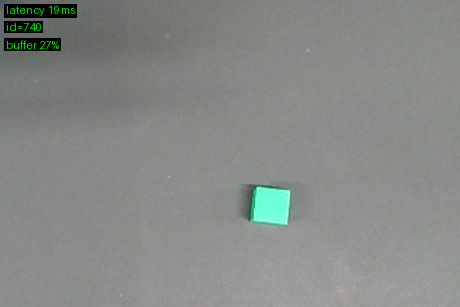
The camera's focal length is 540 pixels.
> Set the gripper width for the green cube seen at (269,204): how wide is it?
Around 4 centimetres
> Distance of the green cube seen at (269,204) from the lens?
Around 57 centimetres
